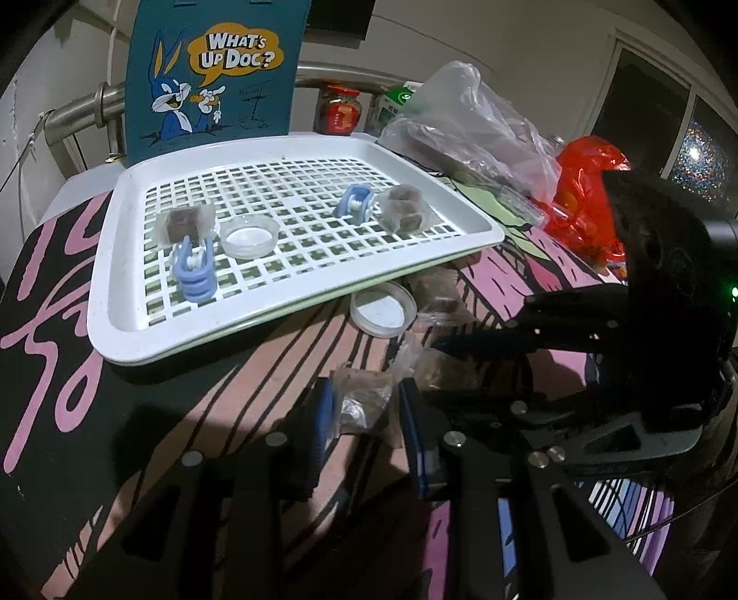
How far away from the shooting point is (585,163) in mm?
310

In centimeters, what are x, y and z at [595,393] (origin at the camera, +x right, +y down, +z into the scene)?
(9.9, 3.5, 8.8)

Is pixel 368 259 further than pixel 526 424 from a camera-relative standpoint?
Yes

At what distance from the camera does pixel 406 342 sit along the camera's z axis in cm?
15.0

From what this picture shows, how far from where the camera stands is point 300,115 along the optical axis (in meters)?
0.465

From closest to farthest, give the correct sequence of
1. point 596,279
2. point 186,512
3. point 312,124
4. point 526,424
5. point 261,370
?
point 186,512
point 526,424
point 261,370
point 596,279
point 312,124

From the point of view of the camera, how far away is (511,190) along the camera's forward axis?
37.3cm

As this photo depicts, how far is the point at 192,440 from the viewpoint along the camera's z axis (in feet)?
0.334

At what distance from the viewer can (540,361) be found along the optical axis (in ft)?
0.599

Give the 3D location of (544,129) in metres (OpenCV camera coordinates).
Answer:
(1.425, -1.450, 1.562)

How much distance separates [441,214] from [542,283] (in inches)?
5.22

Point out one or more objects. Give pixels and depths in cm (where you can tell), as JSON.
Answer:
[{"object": "clear packet", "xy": [364, 400]}, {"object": "red bag", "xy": [586, 183], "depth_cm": 31.6}, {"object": "white lid", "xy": [383, 313], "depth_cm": 17.4}, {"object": "white grid tray", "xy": [116, 277]}, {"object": "clear round dish", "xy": [249, 235]}, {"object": "blue cartoon bag", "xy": [211, 73]}]

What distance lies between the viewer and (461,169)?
391 mm

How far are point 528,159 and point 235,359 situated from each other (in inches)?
18.96

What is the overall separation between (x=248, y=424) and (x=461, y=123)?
1.574ft

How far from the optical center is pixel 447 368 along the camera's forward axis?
145 mm

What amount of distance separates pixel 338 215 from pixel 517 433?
7.75 inches

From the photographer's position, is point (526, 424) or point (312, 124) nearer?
point (526, 424)
